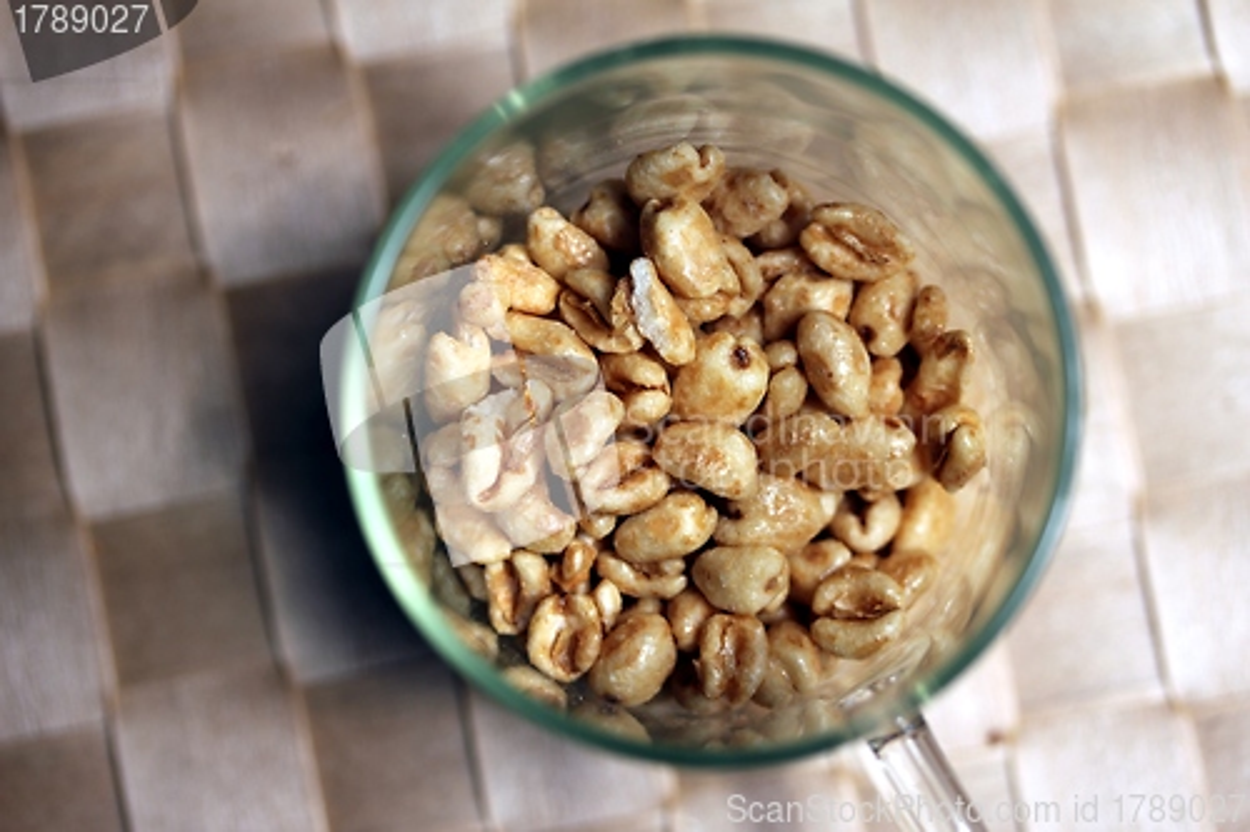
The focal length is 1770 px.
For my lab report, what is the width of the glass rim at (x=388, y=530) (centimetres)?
~7.5 cm
